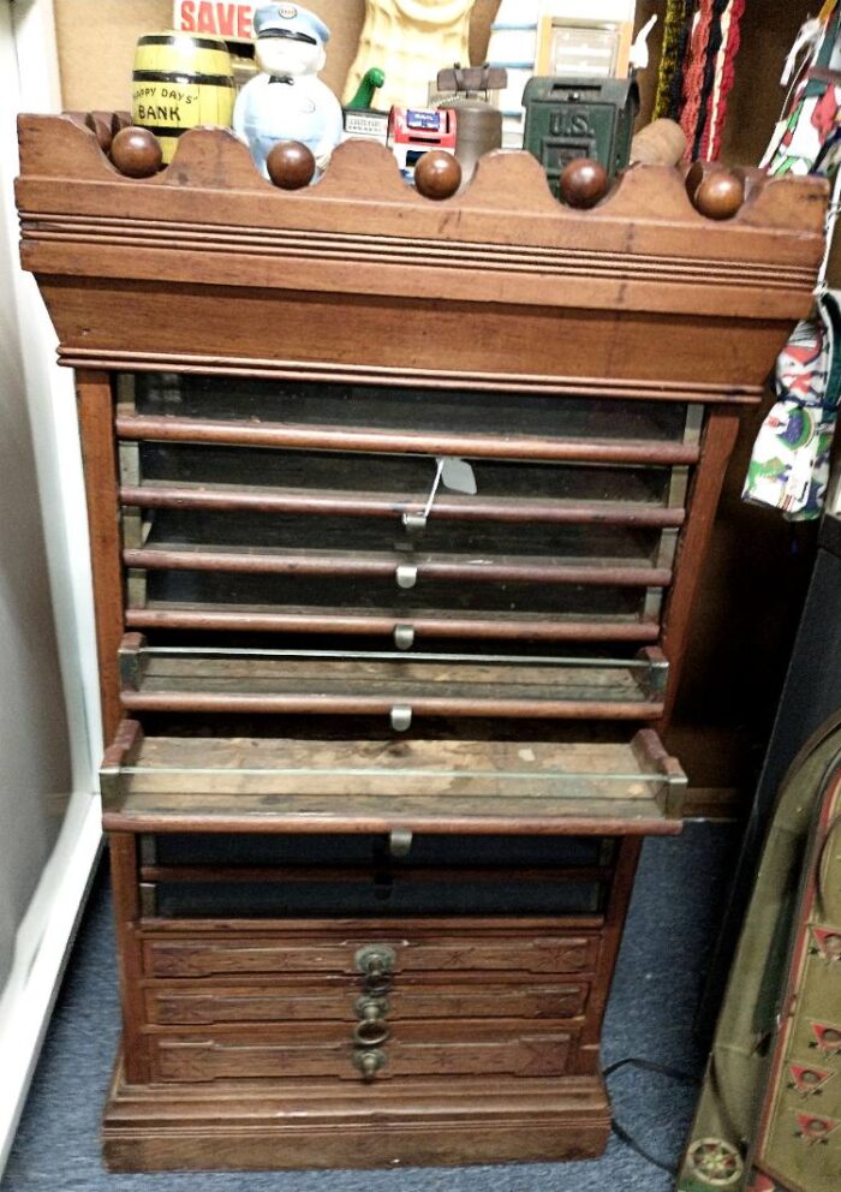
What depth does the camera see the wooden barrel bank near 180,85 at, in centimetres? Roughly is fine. Close to 111 cm.
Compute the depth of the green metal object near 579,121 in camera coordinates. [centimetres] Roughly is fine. 112 cm from the camera.
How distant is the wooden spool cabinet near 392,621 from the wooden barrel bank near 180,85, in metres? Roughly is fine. 0.47 m or so.
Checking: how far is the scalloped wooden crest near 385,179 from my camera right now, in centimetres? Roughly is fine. About 104 cm from the camera.
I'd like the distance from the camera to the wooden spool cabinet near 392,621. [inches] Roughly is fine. It's about 48 in away.
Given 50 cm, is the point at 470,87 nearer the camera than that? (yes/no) no
